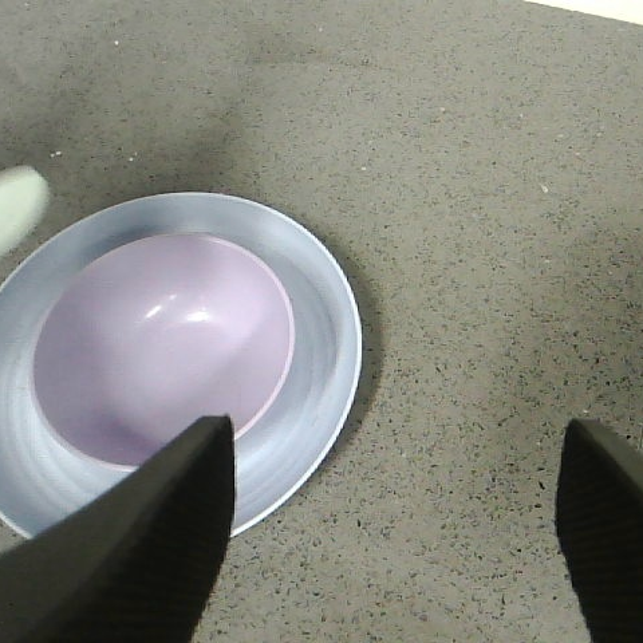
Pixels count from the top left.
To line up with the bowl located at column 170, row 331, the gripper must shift left.
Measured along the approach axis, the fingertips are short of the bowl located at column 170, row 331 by 0.266 meters.
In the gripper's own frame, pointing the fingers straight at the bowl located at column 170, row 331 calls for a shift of 0.135 meters left and 0.091 meters down.
